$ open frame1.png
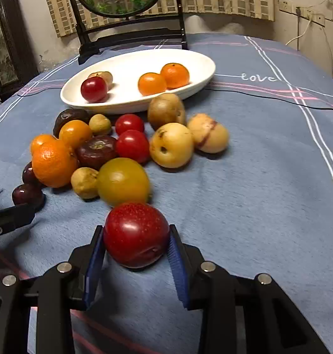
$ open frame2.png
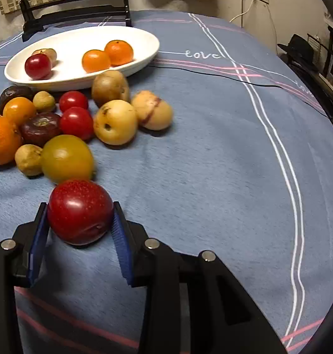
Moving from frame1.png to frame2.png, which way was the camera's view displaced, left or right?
right
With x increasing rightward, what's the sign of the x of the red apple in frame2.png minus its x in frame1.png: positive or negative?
negative
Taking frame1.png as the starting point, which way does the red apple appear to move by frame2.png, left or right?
left
